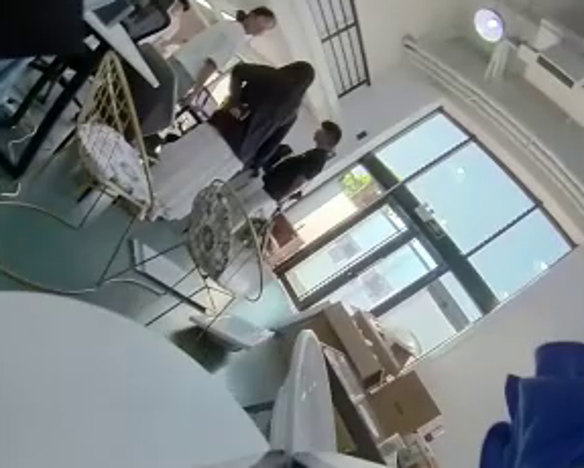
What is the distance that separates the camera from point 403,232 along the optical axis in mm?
4902

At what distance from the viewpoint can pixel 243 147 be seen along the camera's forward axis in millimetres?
2003

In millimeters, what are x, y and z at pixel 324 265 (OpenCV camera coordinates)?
(543, 513, 5100)

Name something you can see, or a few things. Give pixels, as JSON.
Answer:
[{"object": "white plate", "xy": [300, 381]}]

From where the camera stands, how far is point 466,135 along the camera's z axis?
5236 mm

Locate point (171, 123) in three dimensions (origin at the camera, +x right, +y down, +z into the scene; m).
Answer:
(-0.569, -0.553, 1.451)

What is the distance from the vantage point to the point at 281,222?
5209 millimetres

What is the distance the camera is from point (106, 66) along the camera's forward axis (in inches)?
32.94

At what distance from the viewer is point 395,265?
186.71 inches

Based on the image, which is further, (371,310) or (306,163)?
(371,310)

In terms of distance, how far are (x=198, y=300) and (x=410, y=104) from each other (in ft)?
17.698

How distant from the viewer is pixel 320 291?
4921 mm

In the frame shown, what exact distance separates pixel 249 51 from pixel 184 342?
6.045m

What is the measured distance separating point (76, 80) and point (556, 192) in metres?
5.805

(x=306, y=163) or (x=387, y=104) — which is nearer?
(x=306, y=163)

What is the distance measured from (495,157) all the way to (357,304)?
3529 mm

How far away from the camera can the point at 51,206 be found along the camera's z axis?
4.118 feet

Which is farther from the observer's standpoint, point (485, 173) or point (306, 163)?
point (485, 173)
